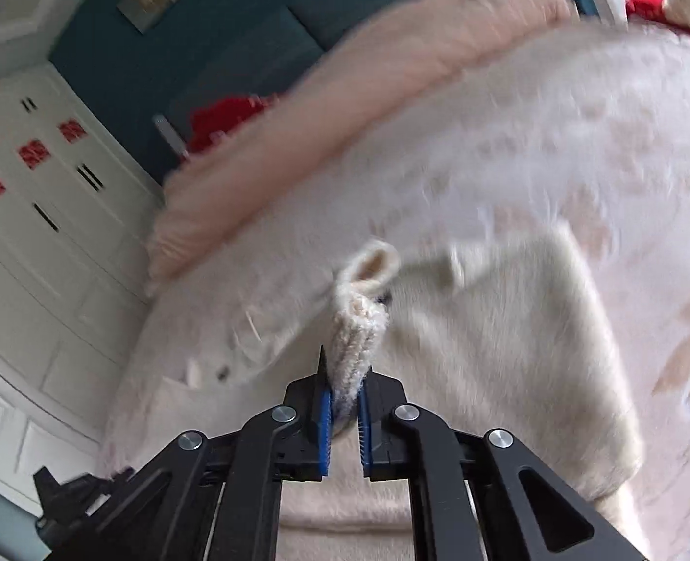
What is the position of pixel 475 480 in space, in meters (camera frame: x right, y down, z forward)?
(0.035, 0.054, 0.063)

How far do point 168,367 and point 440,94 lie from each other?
77.7cm

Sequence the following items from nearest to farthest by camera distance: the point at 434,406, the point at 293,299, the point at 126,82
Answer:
the point at 434,406, the point at 293,299, the point at 126,82

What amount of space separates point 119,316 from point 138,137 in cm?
115.2

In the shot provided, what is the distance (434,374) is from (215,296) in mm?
449

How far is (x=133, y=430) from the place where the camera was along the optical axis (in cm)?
39.2

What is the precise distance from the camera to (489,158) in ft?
1.00

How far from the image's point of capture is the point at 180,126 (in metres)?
1.38

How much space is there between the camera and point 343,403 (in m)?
0.10

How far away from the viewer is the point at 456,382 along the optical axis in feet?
0.58

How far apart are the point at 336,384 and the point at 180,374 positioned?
42.2 cm

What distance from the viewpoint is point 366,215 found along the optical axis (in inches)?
14.99

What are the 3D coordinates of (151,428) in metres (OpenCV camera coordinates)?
(-0.302, 0.232, 0.361)

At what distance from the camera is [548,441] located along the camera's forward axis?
4.55 inches

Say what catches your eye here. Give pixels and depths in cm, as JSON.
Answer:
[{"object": "pink duvet", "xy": [368, 97], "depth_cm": 62.1}, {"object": "small cream knit sweater", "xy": [500, 343], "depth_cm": 17.3}]

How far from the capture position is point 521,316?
0.17 meters

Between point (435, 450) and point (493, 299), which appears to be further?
point (493, 299)

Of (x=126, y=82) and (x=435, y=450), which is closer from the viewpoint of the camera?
(x=435, y=450)
